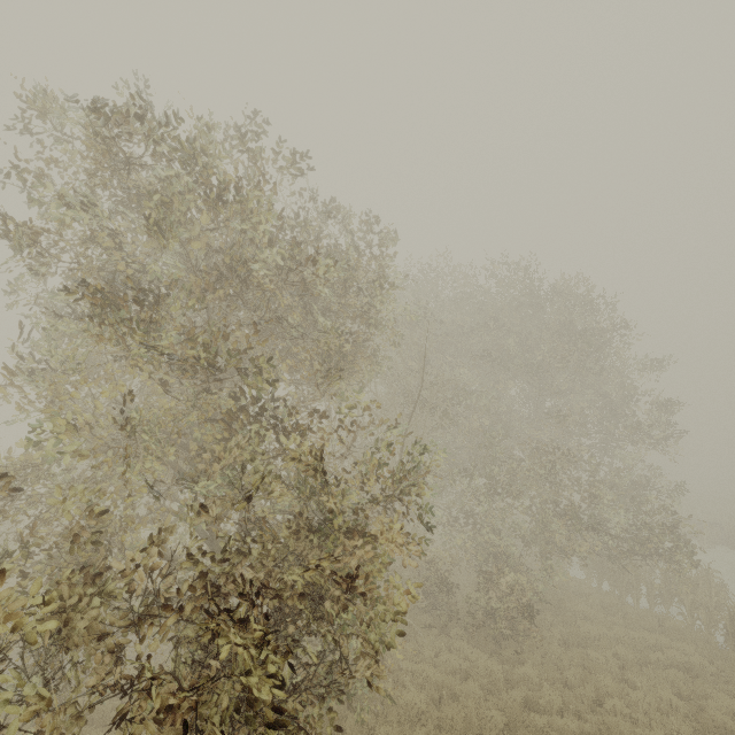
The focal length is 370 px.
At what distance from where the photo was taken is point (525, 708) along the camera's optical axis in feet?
31.8

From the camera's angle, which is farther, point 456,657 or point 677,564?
point 677,564

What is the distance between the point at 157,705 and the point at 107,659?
1.52m

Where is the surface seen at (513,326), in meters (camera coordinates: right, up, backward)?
(7.00, 1.95, -17.58)

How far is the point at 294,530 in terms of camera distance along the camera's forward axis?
5.18m

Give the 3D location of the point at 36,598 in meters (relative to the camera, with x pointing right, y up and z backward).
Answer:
(-2.64, -1.84, -2.92)

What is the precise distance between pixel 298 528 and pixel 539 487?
12860 millimetres

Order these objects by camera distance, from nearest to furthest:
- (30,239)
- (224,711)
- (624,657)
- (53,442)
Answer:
(224,711) < (53,442) < (30,239) < (624,657)

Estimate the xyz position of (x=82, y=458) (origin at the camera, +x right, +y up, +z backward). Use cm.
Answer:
(-355, -113, -457)

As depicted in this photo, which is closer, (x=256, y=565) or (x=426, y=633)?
(x=256, y=565)

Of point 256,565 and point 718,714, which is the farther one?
point 718,714

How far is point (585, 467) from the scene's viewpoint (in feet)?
69.2

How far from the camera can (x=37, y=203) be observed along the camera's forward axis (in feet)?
14.7

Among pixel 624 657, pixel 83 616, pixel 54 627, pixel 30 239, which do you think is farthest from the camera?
pixel 624 657

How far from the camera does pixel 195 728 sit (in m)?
3.34

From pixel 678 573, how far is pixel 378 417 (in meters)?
13.9

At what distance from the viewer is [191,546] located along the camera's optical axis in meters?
4.45

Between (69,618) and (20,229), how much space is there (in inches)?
179

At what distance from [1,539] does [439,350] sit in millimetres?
20328

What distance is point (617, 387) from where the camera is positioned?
57.7ft

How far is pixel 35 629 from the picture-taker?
3.54 metres

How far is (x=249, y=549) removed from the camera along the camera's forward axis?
4645 mm

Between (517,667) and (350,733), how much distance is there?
5648mm
